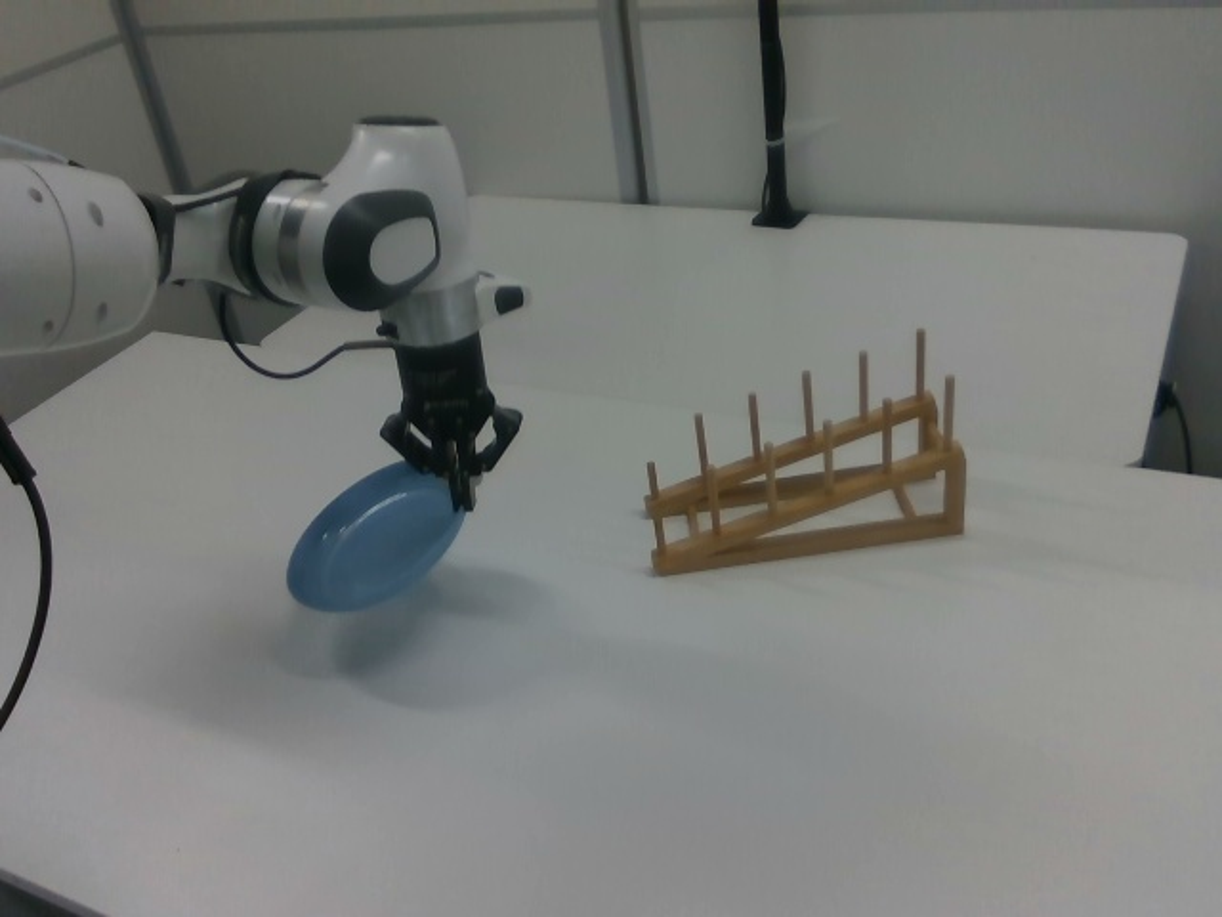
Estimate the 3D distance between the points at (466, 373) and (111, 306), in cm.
36.2
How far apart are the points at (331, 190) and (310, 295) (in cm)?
7.9
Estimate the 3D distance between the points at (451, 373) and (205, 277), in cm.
21.0
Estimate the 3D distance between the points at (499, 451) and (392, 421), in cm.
10.0
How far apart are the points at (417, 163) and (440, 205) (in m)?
0.039
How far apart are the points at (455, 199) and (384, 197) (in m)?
0.079
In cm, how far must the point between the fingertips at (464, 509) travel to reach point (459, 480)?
2.9
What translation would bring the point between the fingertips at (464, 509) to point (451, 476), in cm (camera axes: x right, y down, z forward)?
-0.8, -3.1, -2.9
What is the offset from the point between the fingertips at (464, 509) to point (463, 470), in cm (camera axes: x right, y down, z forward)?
0.3, -3.6, -3.4
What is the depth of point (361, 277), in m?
0.848
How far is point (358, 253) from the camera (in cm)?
83.9
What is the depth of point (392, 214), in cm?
85.4
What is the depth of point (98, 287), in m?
0.656
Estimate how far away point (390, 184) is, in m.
0.872
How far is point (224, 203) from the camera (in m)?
0.879
